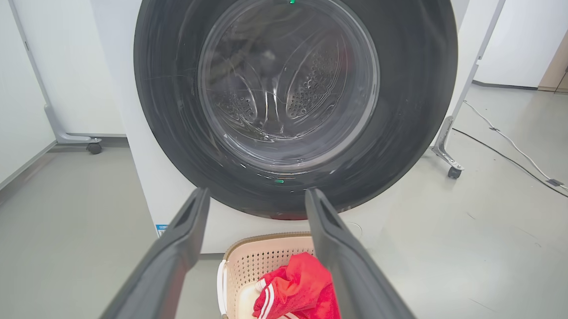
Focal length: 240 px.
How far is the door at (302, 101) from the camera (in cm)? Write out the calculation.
True span ≈ 45.9 cm
Edge pixels: (139, 101), (450, 101)
Span in pixels = 450 - 139 = 311 px
Distance = focal length * true span / span in pixels = 240 * 45.9 / 311 = 35.4 cm
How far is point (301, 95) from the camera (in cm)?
45.9
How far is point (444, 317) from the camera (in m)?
0.53
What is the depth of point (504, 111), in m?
1.91
